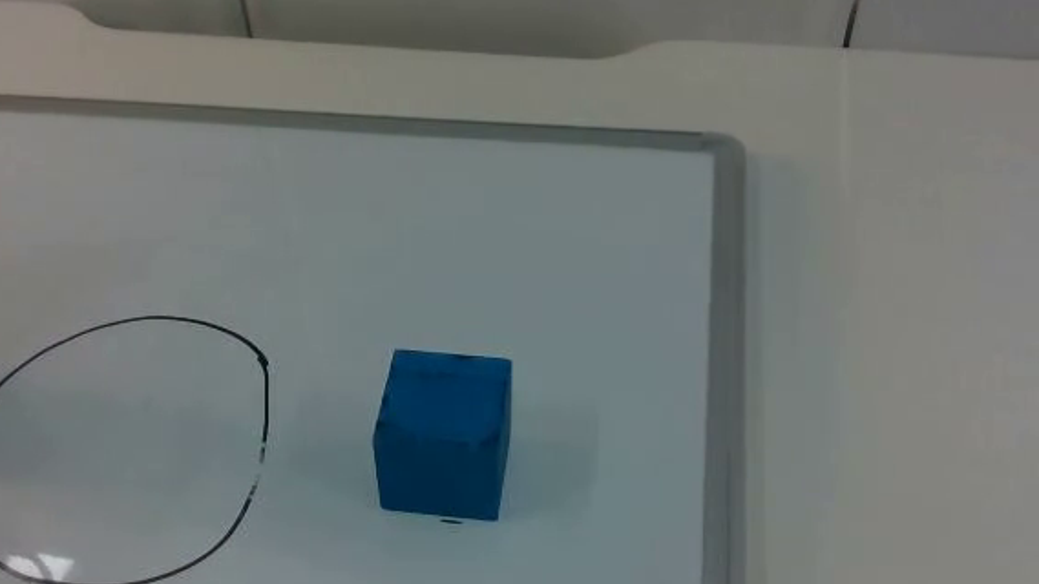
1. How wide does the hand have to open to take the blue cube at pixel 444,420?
About 5.3 centimetres
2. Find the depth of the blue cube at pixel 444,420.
About 43.9 centimetres
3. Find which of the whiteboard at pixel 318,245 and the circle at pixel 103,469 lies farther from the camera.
The whiteboard
